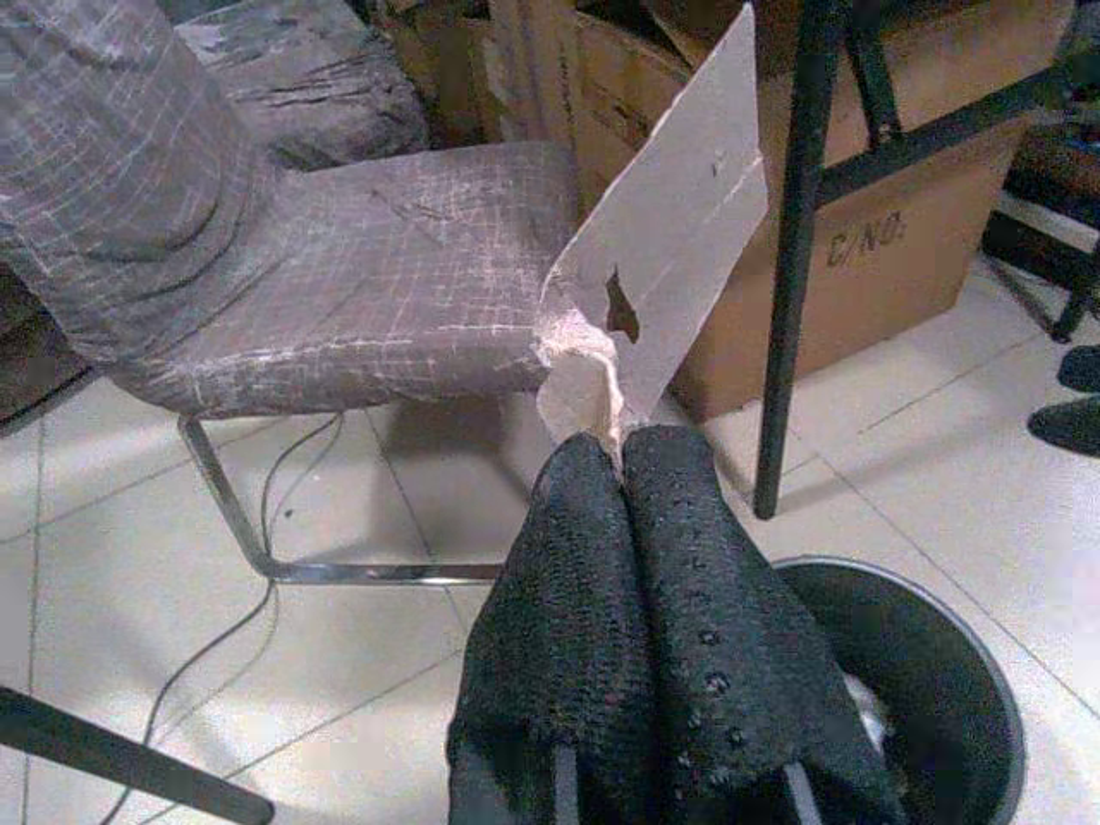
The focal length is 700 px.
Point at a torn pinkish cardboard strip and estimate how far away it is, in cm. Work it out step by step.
Pixel: (631, 291)
Opposite edges: (550, 428), (755, 78)
Apparent span = sqrt((755 - 550)**2 + (428 - 78)**2) = 406 px
Physical span ~ 7.5 cm
Depth = focal length * physical span / apparent span = 700 * 7.5 / 406 = 12.9 cm
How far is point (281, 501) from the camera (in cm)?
101.8
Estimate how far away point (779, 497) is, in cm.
91.9
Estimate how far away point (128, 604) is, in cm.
93.6
